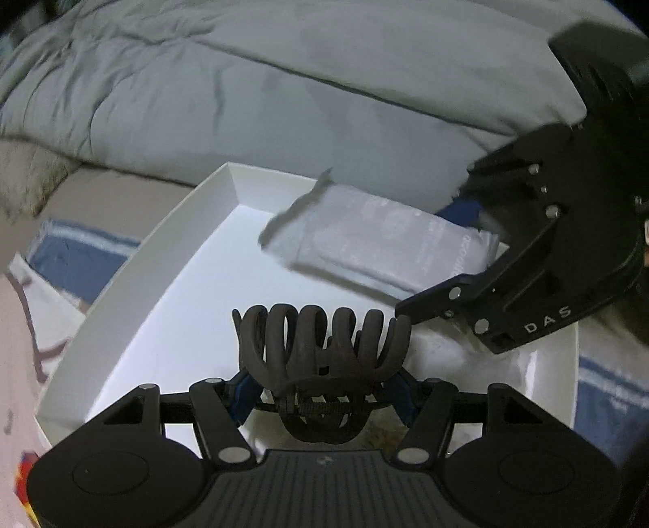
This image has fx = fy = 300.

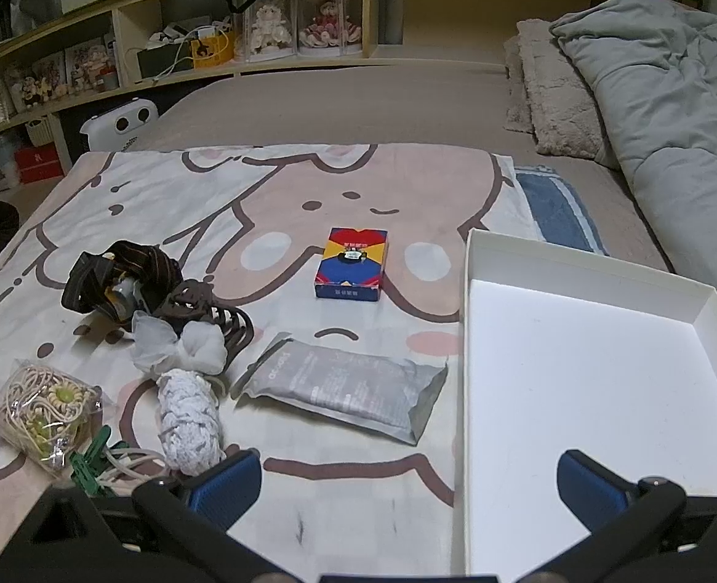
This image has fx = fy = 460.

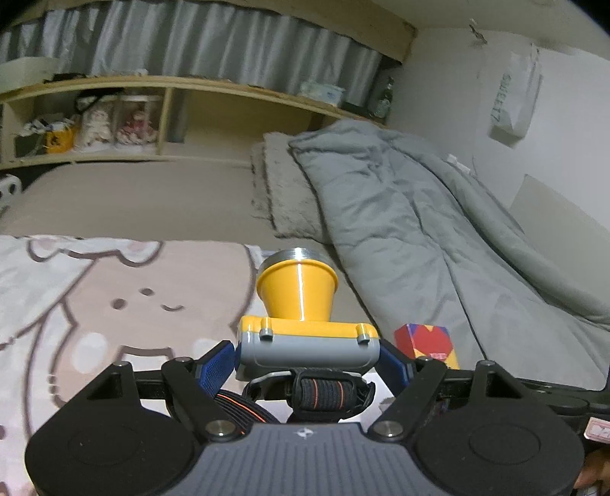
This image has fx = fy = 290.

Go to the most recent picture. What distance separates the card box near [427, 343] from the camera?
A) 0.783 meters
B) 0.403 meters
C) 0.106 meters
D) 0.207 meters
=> D) 0.207 meters
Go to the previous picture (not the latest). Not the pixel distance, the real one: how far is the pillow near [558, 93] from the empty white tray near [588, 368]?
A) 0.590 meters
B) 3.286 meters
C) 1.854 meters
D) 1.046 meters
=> A) 0.590 meters
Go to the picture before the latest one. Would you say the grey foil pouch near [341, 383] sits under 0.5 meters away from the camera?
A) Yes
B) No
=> A) Yes
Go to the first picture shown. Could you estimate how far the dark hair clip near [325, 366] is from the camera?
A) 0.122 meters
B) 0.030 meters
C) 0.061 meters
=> A) 0.122 meters
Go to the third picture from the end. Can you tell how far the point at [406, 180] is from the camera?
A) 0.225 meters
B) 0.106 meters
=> A) 0.225 meters
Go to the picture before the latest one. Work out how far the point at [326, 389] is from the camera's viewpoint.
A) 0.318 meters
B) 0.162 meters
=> A) 0.318 meters
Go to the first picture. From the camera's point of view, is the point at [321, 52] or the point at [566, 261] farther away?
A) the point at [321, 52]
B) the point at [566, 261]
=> A) the point at [321, 52]
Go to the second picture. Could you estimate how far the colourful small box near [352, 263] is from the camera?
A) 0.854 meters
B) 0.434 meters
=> B) 0.434 meters
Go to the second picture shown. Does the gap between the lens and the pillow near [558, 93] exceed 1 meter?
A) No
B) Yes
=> A) No
